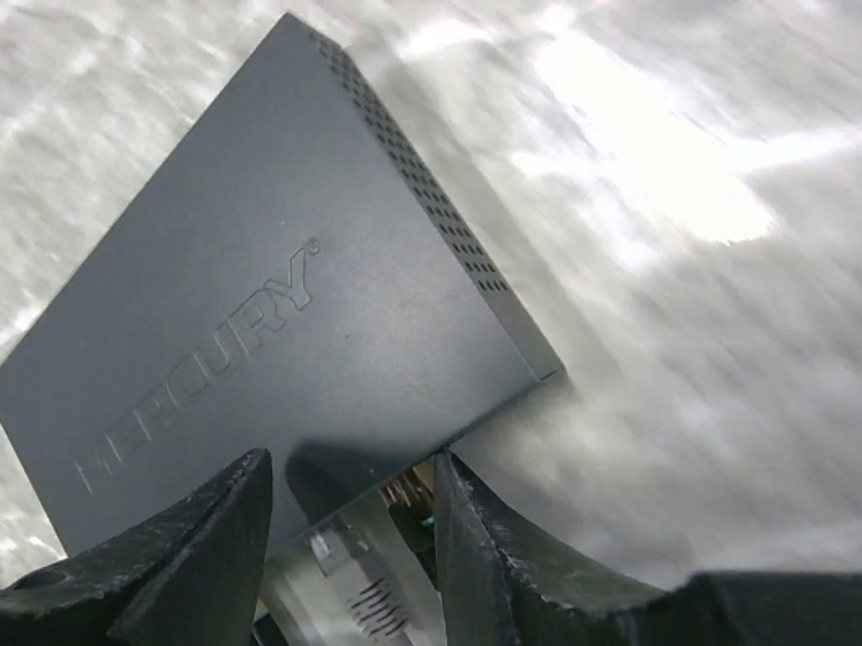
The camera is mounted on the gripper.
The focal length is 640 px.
* **plug pixel:** 368,559
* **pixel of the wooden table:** No wooden table in view
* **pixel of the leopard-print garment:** No leopard-print garment in this image
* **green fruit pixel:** No green fruit in view
